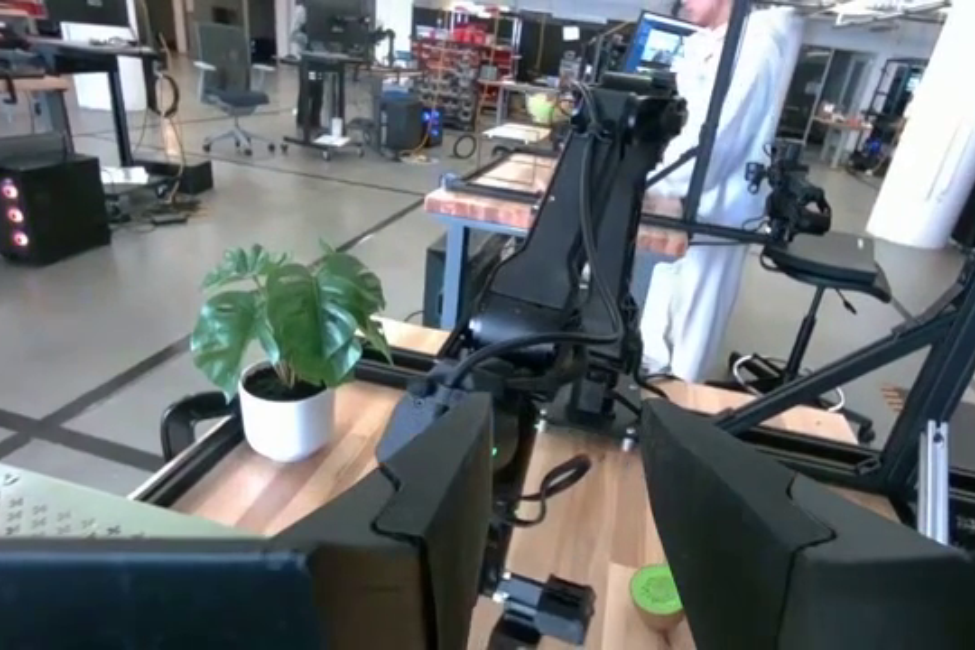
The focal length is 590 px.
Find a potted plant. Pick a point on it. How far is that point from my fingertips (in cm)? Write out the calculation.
Where the fingertips would meet: pixel (568, 432), depth: about 11.0 cm
Potted plant: pixel (291, 306), depth: about 50.4 cm
Forward = object depth - fingertip depth = 50.4 - 11.0 = 39.4 cm
Right of the fingertips: about -20.3 cm
Down from the fingertips: about -4.0 cm
Distance = sqrt(forward^2 + right^2 + down^2) = sqrt(39.4^2 + (-20.3)^2 + (-4.0)^2) = 44.5 cm
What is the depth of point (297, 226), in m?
4.014
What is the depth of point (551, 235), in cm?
40.8
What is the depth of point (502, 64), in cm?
559.2
